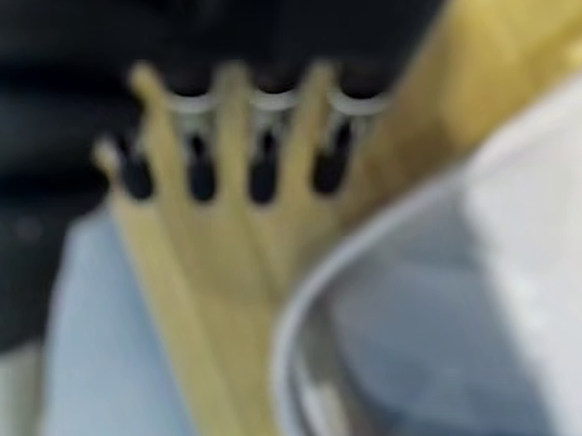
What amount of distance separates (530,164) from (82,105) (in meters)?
0.179

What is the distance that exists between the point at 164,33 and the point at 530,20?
0.565 feet

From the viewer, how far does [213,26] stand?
0.209 feet

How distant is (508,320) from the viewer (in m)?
0.195

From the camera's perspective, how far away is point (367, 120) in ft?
0.384

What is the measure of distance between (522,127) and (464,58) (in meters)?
0.047

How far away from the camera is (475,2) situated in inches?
7.58

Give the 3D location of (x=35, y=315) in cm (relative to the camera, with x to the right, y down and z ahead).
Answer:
(-4.3, 1.6, 6.8)

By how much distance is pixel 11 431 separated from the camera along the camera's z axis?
0.075 metres

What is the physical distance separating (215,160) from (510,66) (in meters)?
0.128

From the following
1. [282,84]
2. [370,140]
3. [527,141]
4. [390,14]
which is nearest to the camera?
[390,14]

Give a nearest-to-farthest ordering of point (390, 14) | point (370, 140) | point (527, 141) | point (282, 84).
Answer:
1. point (390, 14)
2. point (282, 84)
3. point (527, 141)
4. point (370, 140)

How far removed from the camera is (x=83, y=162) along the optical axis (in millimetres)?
60

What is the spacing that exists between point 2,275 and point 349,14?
6.4 centimetres

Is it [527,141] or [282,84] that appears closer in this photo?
[282,84]

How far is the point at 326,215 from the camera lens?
21.9 cm

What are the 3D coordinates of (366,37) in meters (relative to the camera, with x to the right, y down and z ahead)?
(0.011, -0.028, 0.075)

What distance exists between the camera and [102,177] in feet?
0.214

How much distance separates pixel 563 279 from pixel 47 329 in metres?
0.191

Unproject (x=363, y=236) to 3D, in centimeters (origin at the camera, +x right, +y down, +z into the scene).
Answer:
(2.9, 0.8, 18.1)

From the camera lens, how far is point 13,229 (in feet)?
0.188

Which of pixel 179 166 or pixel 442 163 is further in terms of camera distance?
pixel 179 166

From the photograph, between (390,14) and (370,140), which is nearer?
(390,14)
